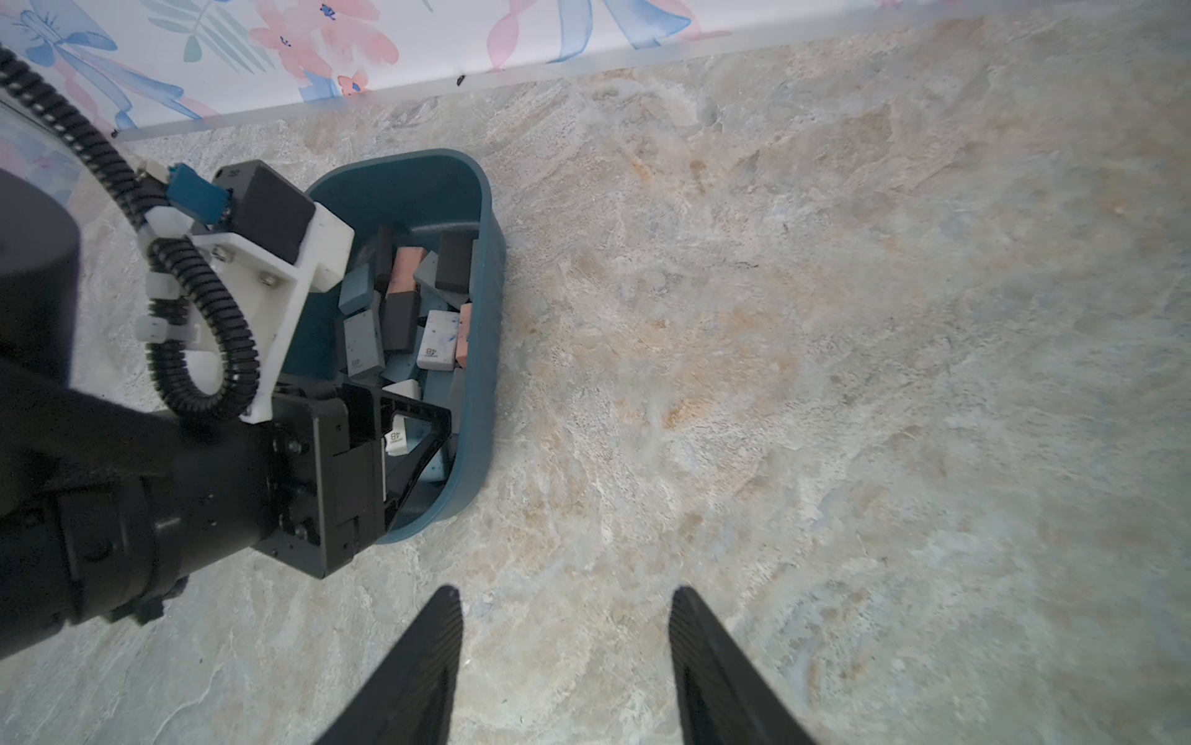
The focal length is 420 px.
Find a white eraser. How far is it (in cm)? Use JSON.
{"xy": [436, 355], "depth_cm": 29.6}
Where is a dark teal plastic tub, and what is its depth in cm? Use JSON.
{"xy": [428, 190], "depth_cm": 32.3}
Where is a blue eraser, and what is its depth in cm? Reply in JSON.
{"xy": [357, 280], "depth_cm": 33.3}
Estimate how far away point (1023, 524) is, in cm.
21.7
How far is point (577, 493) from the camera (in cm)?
27.2
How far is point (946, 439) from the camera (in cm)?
23.5
